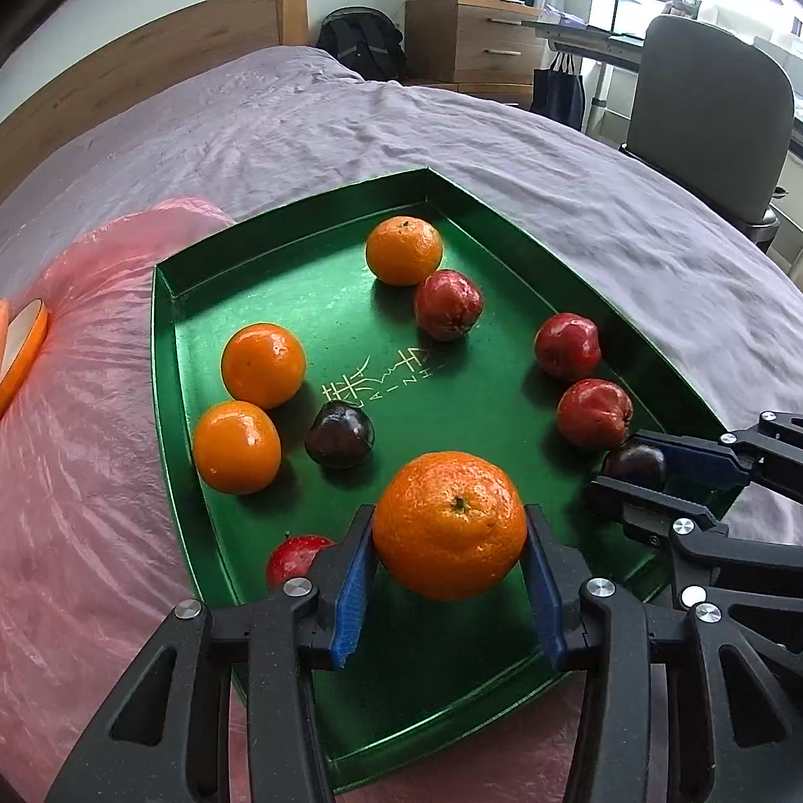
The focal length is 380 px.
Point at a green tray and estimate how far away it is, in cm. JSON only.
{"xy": [432, 673], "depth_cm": 11.6}
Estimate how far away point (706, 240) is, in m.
0.263
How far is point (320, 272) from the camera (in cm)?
22.2
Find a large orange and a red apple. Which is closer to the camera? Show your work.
Large orange: pixel (449, 522), depth ~ 9.1 cm
Red apple: pixel (566, 344), depth ~ 16.7 cm
Depths: 9.1 < 16.7
Closer: large orange
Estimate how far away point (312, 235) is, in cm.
24.4
